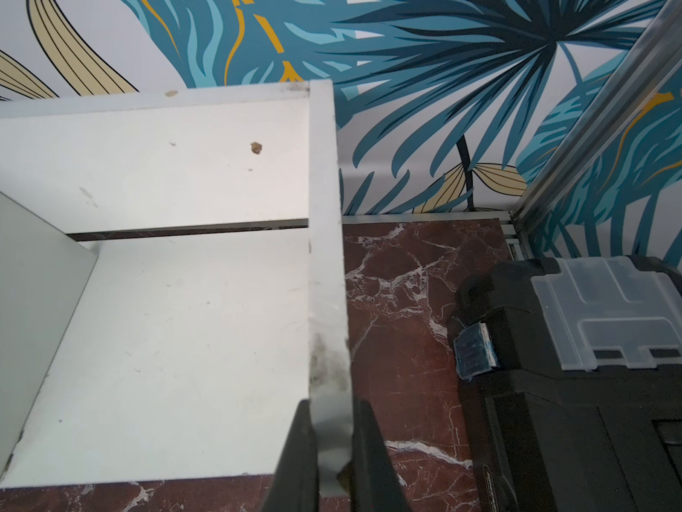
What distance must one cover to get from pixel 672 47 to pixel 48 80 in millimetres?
708

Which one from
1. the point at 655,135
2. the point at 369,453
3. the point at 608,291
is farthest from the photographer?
the point at 655,135

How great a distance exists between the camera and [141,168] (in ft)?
0.50

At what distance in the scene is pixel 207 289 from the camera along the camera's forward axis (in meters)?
0.20

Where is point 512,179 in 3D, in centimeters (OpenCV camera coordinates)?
(29.4, -12.3, 49.4)

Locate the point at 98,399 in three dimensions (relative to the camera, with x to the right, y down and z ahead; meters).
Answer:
(-0.148, 0.082, 0.174)

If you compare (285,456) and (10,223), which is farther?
(10,223)

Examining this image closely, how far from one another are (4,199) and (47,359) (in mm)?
94

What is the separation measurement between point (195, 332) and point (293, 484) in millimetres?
155

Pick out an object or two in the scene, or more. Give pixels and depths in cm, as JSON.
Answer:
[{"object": "long black toolbox", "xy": [599, 398], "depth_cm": 23.2}]

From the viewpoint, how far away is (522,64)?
0.34 meters

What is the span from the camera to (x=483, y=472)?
32.1 centimetres

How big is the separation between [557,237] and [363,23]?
1.450 ft

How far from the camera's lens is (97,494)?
35.6 cm

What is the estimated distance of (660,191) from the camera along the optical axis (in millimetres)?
332

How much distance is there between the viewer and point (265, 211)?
18.8 cm

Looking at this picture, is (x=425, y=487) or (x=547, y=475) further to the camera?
(x=425, y=487)

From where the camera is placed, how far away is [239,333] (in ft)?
0.62
